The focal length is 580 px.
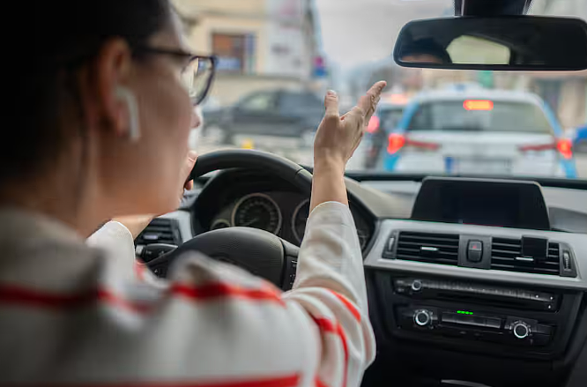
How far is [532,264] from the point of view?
8.19 feet

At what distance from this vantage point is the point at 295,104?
38.9ft

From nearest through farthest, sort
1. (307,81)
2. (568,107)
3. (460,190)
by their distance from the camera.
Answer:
(460,190)
(568,107)
(307,81)

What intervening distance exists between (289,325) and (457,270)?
1832 millimetres

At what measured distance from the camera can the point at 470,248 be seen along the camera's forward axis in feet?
8.53

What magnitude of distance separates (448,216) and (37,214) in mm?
2450

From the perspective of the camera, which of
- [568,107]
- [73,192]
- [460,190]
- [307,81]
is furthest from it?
[307,81]

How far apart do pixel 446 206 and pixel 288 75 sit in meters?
20.3

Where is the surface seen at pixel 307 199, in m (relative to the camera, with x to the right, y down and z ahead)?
(0.07, 0.03, 2.77)

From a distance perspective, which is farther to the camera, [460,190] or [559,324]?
[460,190]

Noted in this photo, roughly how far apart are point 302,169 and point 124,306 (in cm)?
169

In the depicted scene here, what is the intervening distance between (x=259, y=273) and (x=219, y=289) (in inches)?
57.9

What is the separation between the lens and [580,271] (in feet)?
8.01

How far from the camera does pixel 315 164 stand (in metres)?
1.42

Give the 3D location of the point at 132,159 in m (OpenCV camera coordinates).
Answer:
(-0.27, -0.06, 0.97)

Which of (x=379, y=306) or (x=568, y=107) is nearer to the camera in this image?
(x=379, y=306)

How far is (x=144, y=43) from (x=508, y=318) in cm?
207

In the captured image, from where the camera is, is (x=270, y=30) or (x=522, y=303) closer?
(x=522, y=303)

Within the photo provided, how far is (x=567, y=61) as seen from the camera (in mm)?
2386

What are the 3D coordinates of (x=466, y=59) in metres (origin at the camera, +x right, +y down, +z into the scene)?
(0.78, -0.60, 2.56)

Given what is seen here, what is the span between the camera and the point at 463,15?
2442mm

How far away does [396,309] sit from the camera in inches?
107

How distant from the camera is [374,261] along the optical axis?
270 centimetres
